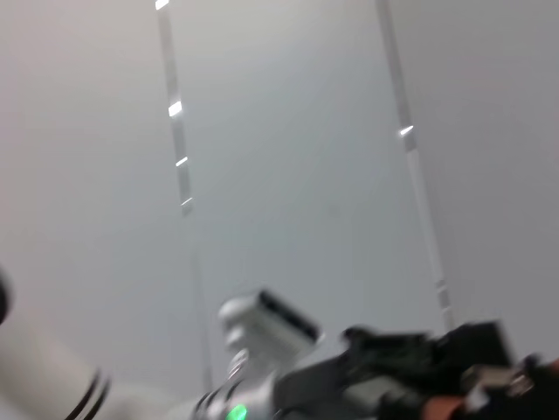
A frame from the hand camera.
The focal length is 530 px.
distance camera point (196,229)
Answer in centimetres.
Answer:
Roughly 84.5 cm from the viewpoint.
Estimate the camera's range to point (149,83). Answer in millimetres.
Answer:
Its depth is about 871 mm.
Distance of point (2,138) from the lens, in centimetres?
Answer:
81.4 cm or so.
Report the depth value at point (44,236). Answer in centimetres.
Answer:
Somewhere near 80.3 cm.
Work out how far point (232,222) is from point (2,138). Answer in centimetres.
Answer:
That's roughly 37.2 cm.
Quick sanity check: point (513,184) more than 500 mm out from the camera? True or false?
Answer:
True.
